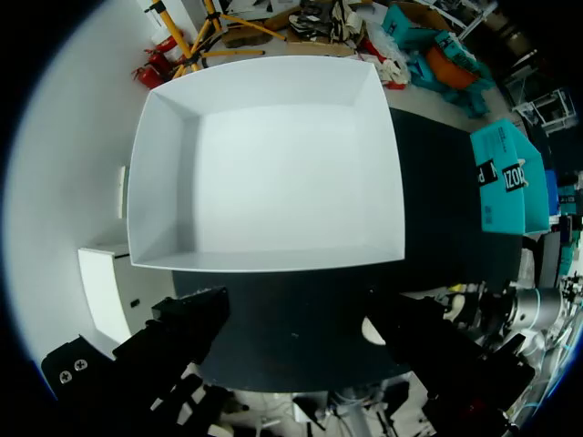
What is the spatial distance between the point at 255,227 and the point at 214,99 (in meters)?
0.27

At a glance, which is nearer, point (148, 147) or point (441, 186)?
point (148, 147)

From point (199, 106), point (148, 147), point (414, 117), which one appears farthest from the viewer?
point (414, 117)

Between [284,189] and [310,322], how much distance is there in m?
0.26

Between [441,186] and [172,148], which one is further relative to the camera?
[441,186]

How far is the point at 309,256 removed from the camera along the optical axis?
29.2 centimetres

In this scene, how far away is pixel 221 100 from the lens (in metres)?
0.30

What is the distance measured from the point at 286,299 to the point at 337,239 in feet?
0.48

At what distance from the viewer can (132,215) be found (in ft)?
0.73

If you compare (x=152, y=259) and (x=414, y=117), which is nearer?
(x=152, y=259)

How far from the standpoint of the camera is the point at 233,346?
0.35 meters

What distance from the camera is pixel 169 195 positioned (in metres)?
0.32

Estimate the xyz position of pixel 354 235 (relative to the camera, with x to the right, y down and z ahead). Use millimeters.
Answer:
(109, 22, 348)

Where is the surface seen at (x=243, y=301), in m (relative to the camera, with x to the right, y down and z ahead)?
(-0.103, 0.153, 0.345)

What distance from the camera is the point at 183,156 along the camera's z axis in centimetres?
34.2

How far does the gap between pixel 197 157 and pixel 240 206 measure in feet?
0.47

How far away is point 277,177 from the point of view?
34.5 centimetres

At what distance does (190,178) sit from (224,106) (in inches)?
6.50

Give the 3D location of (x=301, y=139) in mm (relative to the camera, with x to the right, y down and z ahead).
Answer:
(9, -160, 344)

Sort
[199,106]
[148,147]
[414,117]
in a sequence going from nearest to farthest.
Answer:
[148,147], [199,106], [414,117]

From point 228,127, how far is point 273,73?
15.1cm

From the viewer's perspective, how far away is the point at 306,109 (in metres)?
0.34

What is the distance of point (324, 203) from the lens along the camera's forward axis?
13.65 inches
